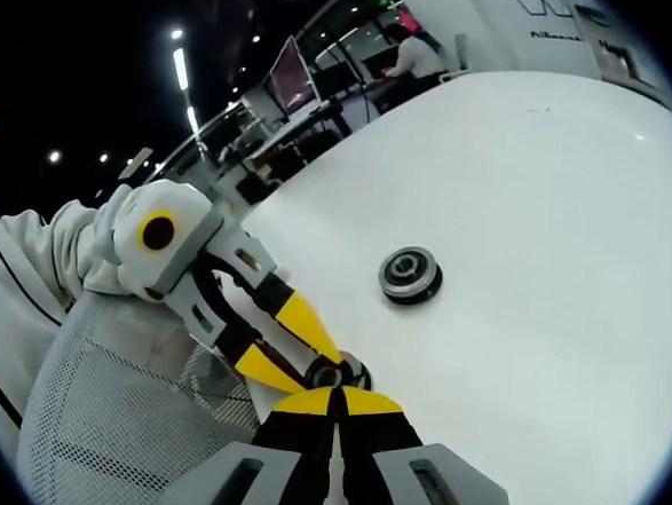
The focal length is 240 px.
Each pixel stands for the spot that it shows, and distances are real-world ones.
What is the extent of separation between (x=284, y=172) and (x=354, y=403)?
3616 millimetres

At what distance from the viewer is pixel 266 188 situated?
3.53 m

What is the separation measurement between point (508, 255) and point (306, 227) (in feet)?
0.83

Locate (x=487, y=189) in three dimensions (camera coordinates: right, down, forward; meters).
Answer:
(0.148, -0.064, 0.199)

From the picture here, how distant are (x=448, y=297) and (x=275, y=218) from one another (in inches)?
13.61

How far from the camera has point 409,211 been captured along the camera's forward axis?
23.8cm

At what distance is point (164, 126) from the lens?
3.08m

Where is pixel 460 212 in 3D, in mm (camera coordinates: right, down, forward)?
(112, -38, 197)

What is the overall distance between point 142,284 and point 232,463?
0.14 m

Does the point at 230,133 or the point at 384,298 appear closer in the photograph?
the point at 384,298

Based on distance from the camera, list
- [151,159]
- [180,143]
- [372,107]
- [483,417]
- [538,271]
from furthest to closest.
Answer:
1. [180,143]
2. [151,159]
3. [372,107]
4. [538,271]
5. [483,417]

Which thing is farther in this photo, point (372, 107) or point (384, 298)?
point (372, 107)

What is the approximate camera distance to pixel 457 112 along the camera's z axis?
1.302 ft

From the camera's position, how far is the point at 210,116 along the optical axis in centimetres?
389.1

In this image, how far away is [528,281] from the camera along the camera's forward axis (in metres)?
0.12

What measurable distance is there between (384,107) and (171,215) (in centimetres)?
212.9

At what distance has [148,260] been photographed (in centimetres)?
12.2

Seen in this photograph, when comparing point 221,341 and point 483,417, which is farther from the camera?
point 221,341

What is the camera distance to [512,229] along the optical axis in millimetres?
153

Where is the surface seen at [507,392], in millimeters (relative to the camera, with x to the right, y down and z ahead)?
(88, 70, 85)

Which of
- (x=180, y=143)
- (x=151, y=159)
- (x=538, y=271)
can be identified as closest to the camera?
(x=538, y=271)

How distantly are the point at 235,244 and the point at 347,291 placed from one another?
9.9 centimetres

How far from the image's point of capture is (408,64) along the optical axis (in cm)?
150.5
